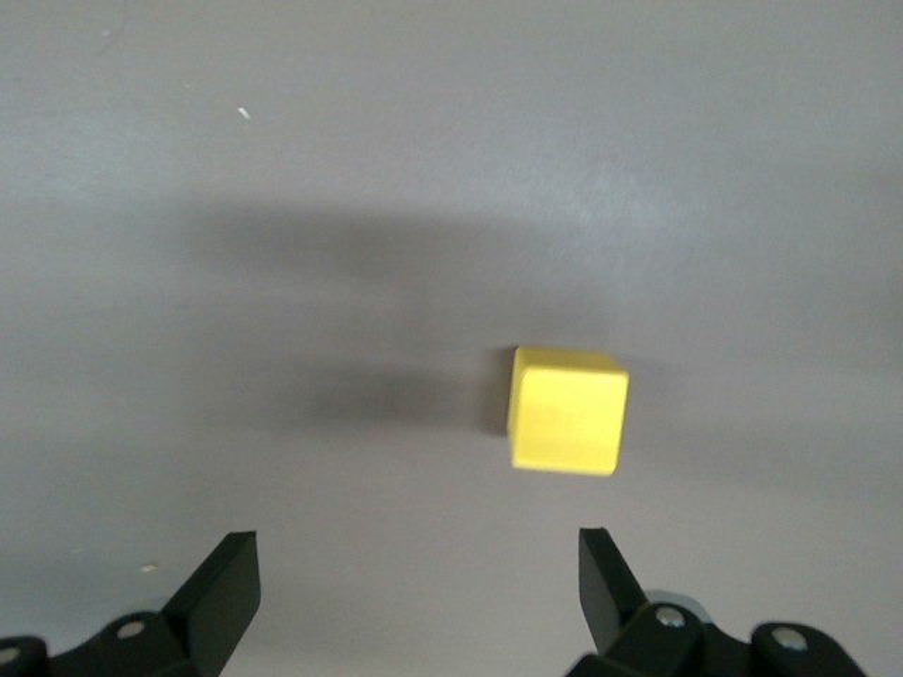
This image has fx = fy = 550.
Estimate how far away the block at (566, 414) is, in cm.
27.0
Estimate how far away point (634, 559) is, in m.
0.314
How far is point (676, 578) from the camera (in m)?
0.314
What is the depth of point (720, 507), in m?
0.304
